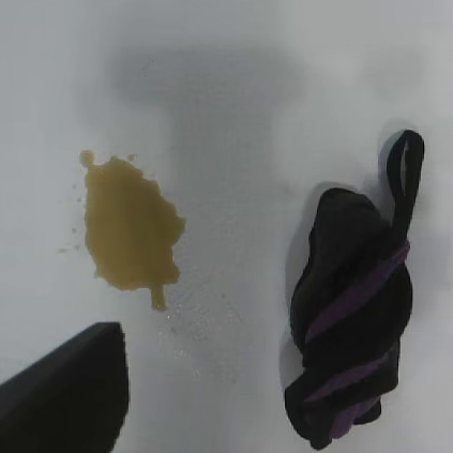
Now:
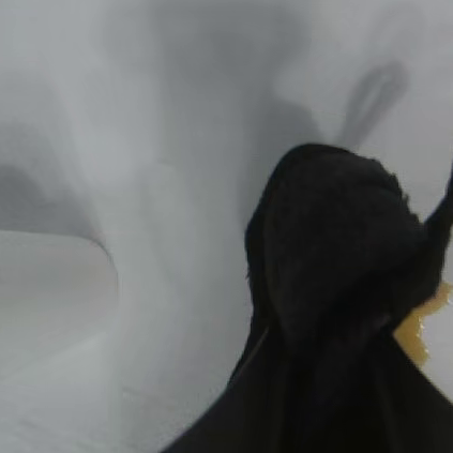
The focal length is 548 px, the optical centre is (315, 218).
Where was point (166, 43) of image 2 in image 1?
out of view
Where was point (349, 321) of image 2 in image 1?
moved
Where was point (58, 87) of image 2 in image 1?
out of view
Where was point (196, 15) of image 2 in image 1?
out of view
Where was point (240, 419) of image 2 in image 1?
on the gripper
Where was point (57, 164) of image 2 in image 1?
out of view
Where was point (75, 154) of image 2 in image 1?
out of view
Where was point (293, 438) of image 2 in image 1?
on the gripper
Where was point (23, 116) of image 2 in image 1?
out of view
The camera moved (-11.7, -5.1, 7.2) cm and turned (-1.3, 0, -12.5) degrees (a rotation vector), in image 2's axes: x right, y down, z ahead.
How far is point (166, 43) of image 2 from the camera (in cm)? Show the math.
In image 1: out of view, so can't triangulate
Estimated depth: about 25.2 cm
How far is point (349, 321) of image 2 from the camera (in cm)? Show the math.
In image 1: it moved, so can't triangulate
Estimated depth: about 10.3 cm
